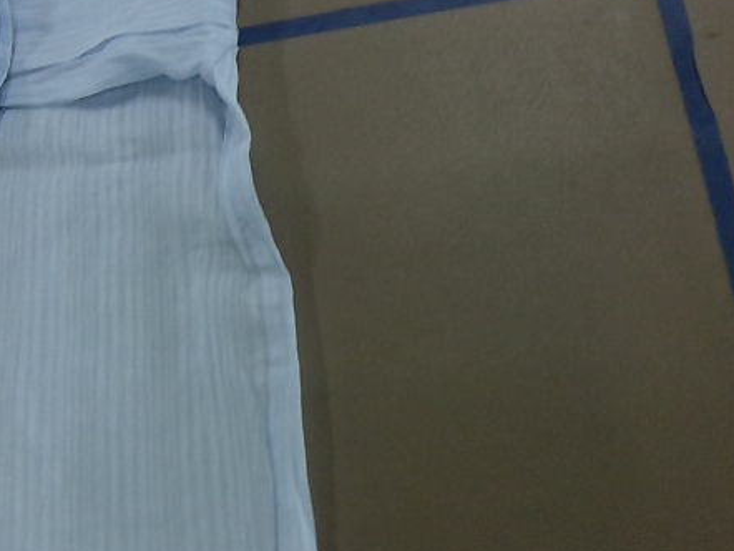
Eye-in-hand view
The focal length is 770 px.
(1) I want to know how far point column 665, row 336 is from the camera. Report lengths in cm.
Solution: ~27.3 cm
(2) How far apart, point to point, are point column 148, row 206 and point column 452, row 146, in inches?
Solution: ~5.0 in
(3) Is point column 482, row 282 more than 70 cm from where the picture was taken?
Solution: no
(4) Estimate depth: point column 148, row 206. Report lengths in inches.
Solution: ~12.3 in
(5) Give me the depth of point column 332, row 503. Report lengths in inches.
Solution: ~10.6 in
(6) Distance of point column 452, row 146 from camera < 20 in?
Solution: yes
